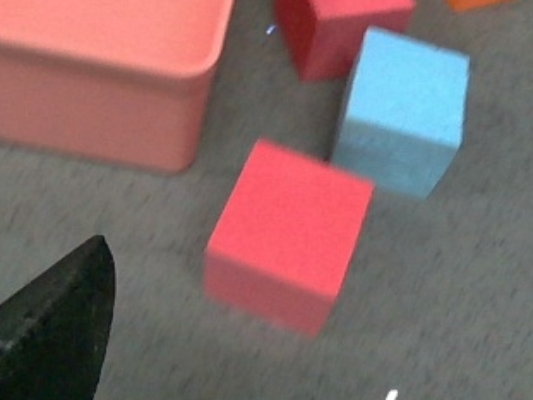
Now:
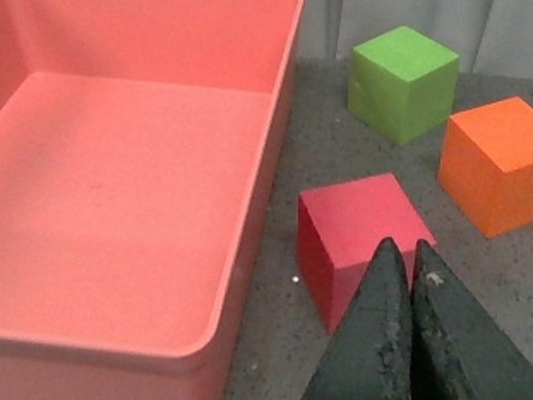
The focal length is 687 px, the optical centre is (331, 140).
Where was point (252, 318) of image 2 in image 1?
[229, 60]
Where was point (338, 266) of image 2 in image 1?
[321, 18]
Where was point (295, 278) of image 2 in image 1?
[270, 29]
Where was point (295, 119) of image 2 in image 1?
out of view
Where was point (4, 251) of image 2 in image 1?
out of view
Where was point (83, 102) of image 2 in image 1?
out of view
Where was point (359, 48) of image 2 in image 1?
out of view
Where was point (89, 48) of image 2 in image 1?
out of view
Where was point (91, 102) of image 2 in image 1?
out of view
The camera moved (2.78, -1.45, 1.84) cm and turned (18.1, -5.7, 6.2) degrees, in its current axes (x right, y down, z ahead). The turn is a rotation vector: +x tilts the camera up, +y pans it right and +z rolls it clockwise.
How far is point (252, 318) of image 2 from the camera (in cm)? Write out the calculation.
Same point in image 1: (229, 60)
Lens distortion: small
Without the rotation = (229, 60) rotated by (-18.1, 5.7, -6.2) degrees = (301, 287)
Shift in x = 301 - 252 = 49 px
Pixels from centre = 301 - 331 = -30 px
Depth = (focal length * move right - pixels from centre * move ahead) / shift = (687 * 2.78 - (-30) * 1.84) / 49 = (1909.86 - (-55.2)) / 49 = 1965.06 / 49 = 40.1 cm
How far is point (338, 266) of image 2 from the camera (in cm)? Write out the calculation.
Same point in image 1: (321, 18)
Lens distortion: small
Without the rotation = (321, 18) rotated by (-18.1, 5.7, -6.2) degrees = (389, 235)
Shift in x = 389 - 338 = 51 px
Pixels from centre = 389 - 331 = 58 px
Depth = (focal length * move right - pixels from centre * move ahead) / shift = (687 * 2.78 - 58 * 1.84) / 51 = (1909.86 - 106.72) / 51 = 1803.14 / 51 = 35.4 cm
